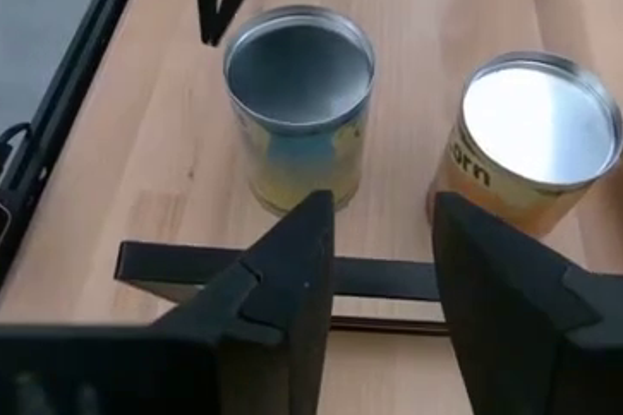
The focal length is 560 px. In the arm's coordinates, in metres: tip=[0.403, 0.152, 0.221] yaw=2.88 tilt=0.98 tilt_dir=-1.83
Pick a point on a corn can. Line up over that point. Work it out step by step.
Corn can: at (539, 127)
Spot straight below the gripper: (371, 296)
Error right in the image ≈ 0.075 m
Error up in the image ≈ 0.085 m
Image right, in the arm's axes = (cos(yaw), sin(yaw)) = (cos(2.88), sin(2.88)) = (-0.966, 0.259)
Image up, in the arm's axes = (-sin(yaw), cos(yaw)) = (-0.259, -0.966)
Move = error right × image right + error up × image up = 0.075 × (-0.966, 0.259) + 0.085 × (-0.259, -0.966) = (-0.094, -0.063) m
New position = tip + move = (0.403, 0.152) + (-0.094, -0.063) = (0.309, 0.089) m
Length of the move = √((-0.094)² + (-0.063)²) = 0.113 m
Lined up to begin with (within 0.02 m)? 0.113 ≥ 0.02, so no
